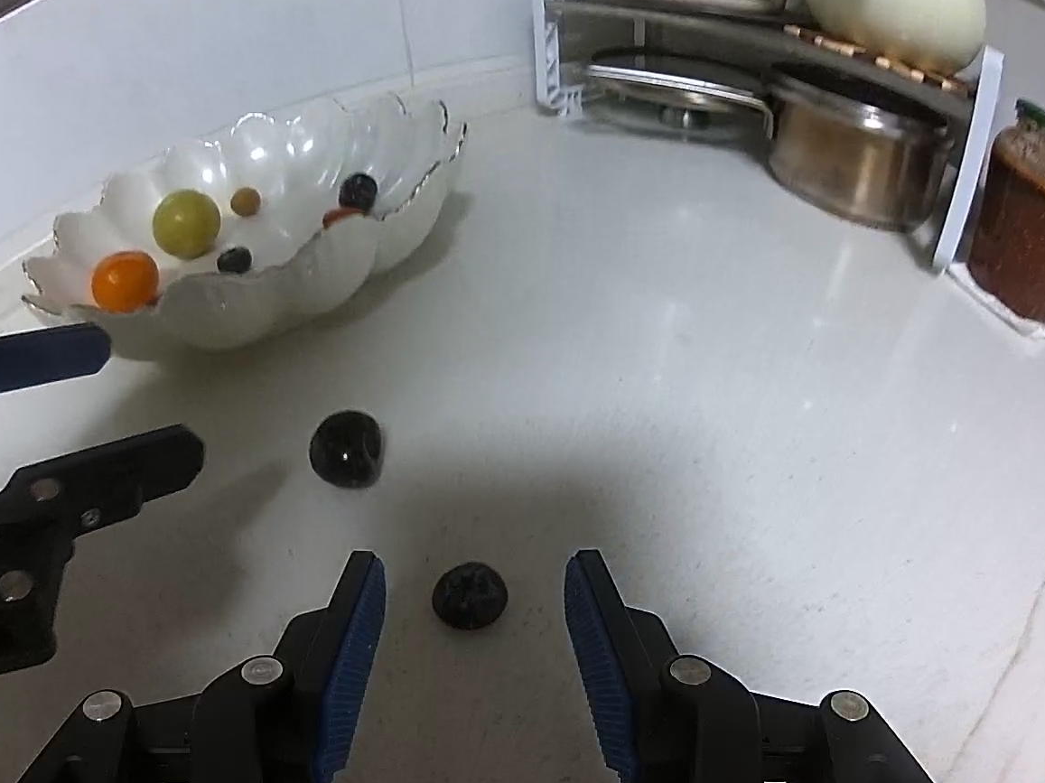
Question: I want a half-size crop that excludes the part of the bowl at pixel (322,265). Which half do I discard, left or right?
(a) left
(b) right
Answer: (a)

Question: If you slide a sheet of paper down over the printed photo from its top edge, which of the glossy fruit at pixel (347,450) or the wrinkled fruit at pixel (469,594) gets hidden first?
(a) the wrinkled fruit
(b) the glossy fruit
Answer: (b)

